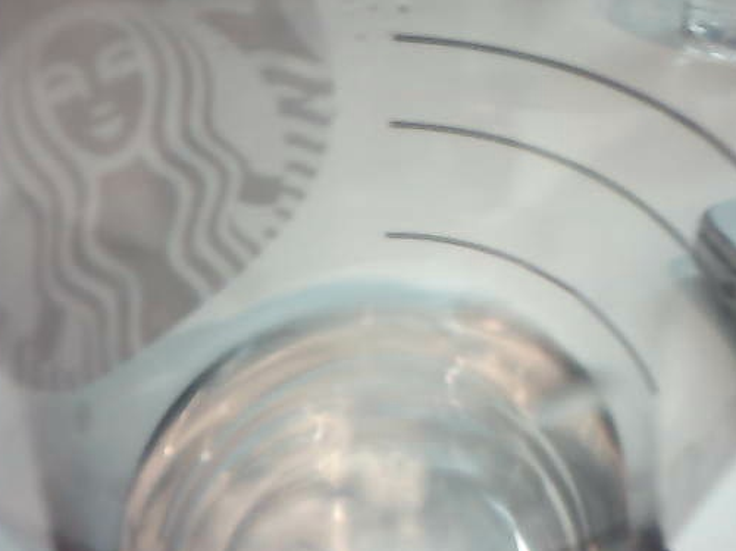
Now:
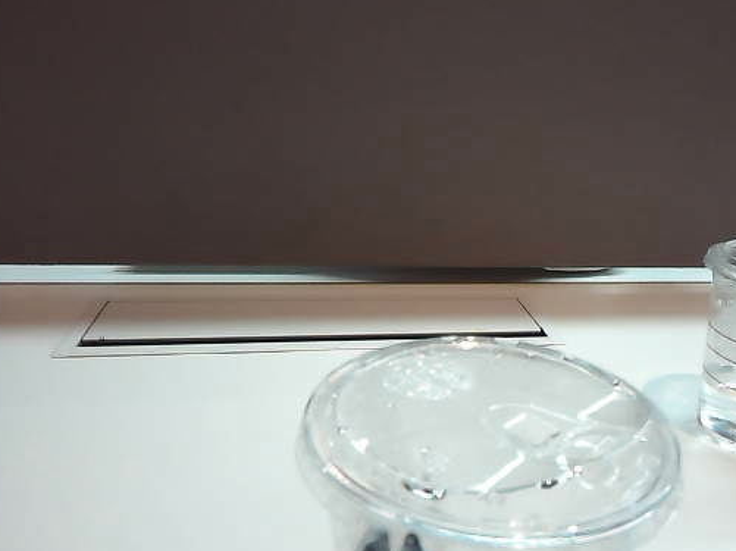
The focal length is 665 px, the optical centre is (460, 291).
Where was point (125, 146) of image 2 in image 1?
out of view
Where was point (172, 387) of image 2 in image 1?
out of view
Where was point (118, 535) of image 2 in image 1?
out of view
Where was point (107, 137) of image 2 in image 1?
out of view
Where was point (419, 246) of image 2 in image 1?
out of view
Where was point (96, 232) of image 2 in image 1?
out of view
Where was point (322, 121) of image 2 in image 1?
out of view
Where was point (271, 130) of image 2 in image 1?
out of view
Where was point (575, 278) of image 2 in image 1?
out of view
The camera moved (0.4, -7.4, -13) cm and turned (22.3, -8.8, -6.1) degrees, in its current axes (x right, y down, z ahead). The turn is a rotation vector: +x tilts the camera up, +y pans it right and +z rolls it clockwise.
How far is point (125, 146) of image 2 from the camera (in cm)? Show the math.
In image 1: out of view, so can't triangulate
Depth ~ 57.2 cm
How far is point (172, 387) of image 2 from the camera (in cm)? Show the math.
In image 1: out of view, so can't triangulate
Depth ~ 47.2 cm
